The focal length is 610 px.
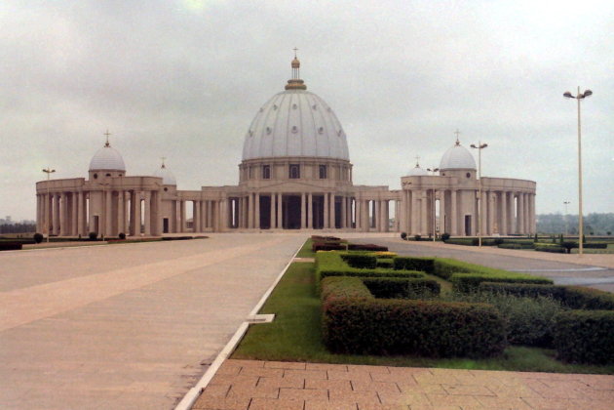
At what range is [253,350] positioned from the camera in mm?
9867

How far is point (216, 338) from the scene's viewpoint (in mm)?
11125

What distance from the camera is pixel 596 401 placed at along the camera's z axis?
295 inches

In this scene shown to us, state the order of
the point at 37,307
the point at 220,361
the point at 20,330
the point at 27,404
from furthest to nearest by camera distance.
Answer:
1. the point at 37,307
2. the point at 20,330
3. the point at 220,361
4. the point at 27,404

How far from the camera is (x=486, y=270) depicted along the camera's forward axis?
58.2ft

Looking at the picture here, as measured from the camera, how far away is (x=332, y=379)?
8.31 metres

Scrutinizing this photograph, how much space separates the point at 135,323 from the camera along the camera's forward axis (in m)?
12.4

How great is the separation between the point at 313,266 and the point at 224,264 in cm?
493

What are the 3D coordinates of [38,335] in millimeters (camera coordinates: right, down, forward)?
(-4876, 2363, 11039)

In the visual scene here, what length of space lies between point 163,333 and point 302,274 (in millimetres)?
11757

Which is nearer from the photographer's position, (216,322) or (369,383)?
(369,383)

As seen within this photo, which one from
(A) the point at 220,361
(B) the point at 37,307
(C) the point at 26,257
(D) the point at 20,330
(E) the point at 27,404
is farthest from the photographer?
(C) the point at 26,257

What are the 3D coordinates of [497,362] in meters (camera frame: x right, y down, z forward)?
(3.00, 2.48, 9.56)

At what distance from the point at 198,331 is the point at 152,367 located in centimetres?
279

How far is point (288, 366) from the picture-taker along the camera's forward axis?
8.98 metres

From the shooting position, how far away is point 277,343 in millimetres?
10500

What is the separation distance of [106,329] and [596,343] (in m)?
8.66

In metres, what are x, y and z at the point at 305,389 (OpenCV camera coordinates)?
(-0.02, 2.36, 7.80)

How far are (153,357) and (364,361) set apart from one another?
3287 millimetres

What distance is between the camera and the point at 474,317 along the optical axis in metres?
9.75

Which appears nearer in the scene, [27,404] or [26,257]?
[27,404]

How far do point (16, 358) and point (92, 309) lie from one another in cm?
468

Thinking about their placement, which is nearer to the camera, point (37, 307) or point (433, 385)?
point (433, 385)
